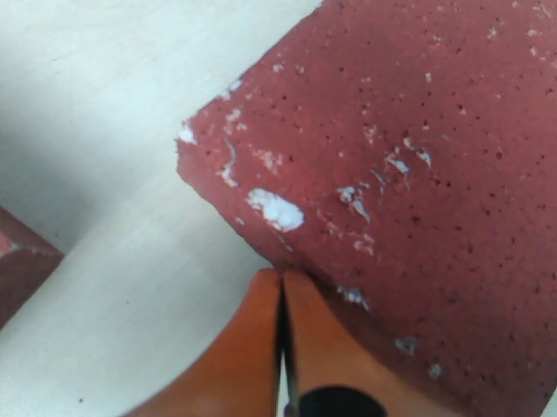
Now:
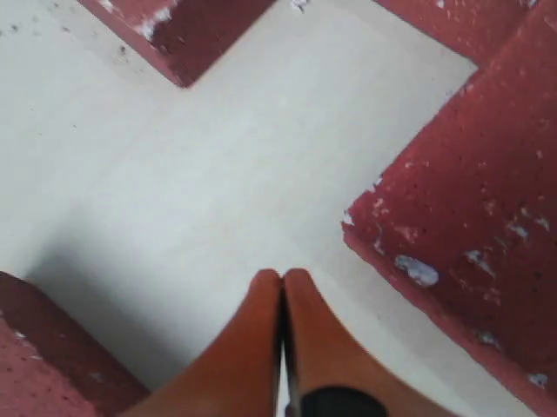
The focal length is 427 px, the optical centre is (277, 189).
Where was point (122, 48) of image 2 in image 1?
out of view
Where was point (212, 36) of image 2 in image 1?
out of view
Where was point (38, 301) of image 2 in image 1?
out of view
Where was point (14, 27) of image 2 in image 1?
out of view
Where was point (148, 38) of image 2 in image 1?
out of view
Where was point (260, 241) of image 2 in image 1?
[181, 41]
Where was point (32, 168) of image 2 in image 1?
out of view
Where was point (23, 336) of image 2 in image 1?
out of view
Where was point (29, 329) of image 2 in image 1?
out of view
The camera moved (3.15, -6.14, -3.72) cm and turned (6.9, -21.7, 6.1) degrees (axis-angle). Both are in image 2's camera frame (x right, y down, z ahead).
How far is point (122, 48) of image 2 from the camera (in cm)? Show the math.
In image 1: out of view, so can't triangulate
Estimated depth ≈ 26.3 cm
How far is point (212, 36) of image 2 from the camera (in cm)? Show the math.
In image 1: out of view, so can't triangulate
Estimated depth ≈ 23.3 cm
